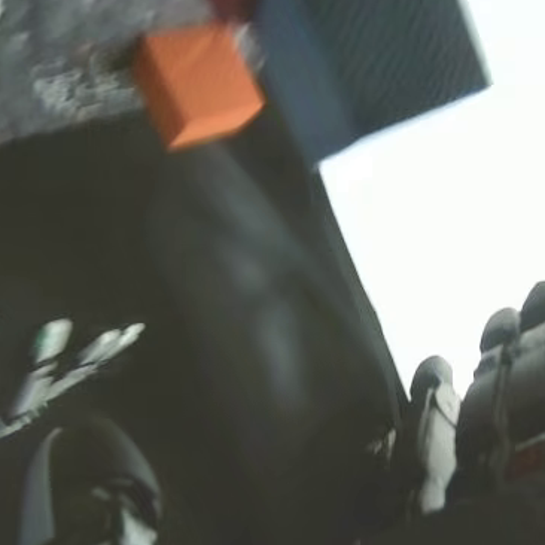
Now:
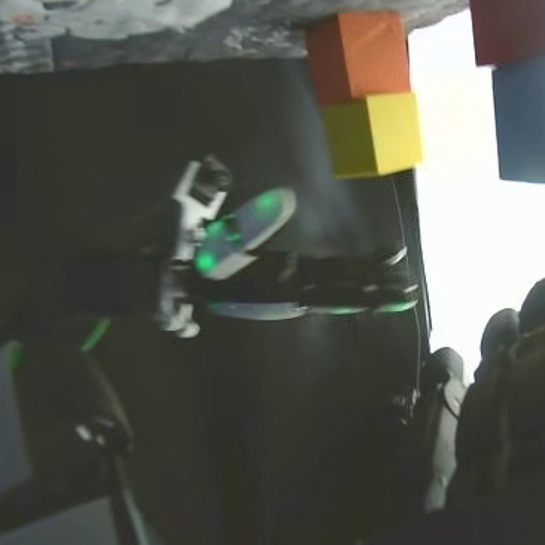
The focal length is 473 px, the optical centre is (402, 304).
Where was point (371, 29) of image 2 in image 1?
[193, 45]
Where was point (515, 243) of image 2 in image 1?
[447, 251]
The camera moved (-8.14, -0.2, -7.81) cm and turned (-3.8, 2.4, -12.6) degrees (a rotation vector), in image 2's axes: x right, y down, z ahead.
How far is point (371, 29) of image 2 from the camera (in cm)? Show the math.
Match in image 1: (193, 45)
Lens distortion: too large to triangulate
Depth ≈ 35.2 cm
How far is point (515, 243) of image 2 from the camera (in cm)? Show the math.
Match in image 1: (447, 251)
Lens distortion: small
With the camera's turn undone = (447, 251) rotated by (3.8, -2.4, 12.6) degrees = (442, 228)
Parallax in x = 442 - 515 = -73 px
Pixels from centre = 442 - 402 = 40 px
Depth = (focal length · move right - pixels from centre · move ahead) / parallax = (473 · (-8.14) - 40 · (-7.81)) / (-73) = (-3850.22 - (-312.4)) / (-73) = -3537.82 / (-73) = 48.5 cm
